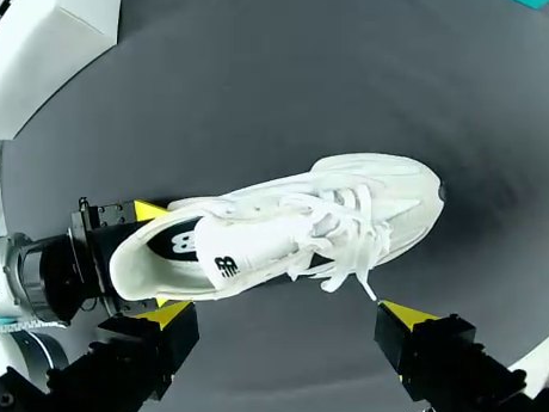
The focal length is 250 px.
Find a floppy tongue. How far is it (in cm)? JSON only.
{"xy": [234, 248], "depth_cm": 15.8}
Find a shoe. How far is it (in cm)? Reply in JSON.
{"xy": [334, 221], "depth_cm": 16.7}
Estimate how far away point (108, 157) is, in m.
0.26
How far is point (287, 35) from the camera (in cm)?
22.7
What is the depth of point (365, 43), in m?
0.22
